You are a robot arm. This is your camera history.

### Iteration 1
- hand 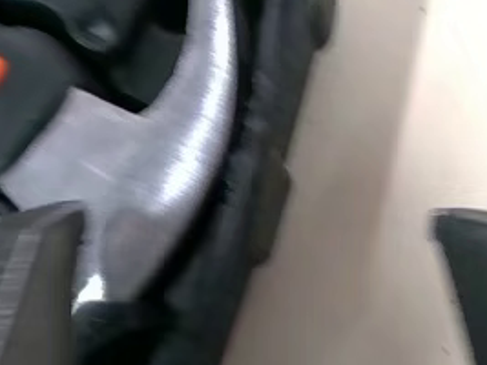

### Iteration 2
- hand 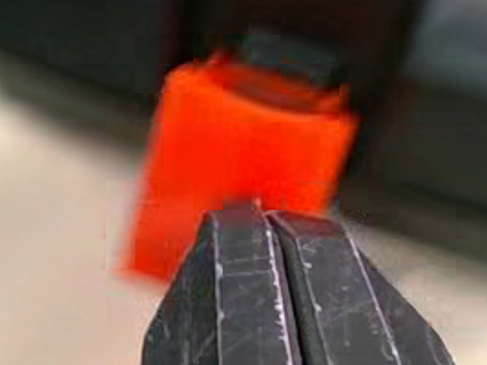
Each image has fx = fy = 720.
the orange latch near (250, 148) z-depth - 105 mm
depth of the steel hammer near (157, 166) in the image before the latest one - 114 mm
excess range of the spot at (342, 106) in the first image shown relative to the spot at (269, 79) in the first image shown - 20 mm
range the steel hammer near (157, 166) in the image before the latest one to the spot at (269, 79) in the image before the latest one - 22 mm
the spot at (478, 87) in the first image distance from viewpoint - 126 mm
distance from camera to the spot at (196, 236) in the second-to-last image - 110 mm
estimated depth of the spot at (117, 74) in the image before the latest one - 133 mm
